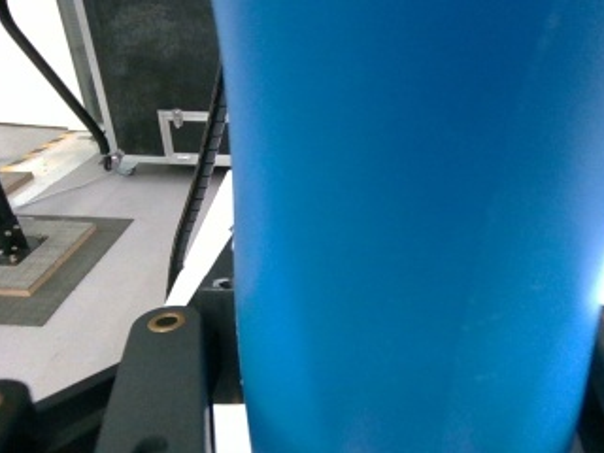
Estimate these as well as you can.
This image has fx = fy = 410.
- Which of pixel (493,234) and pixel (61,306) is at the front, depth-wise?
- pixel (493,234)
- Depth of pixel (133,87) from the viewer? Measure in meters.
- around 1.83 m
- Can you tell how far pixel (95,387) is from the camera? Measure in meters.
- around 0.07 m
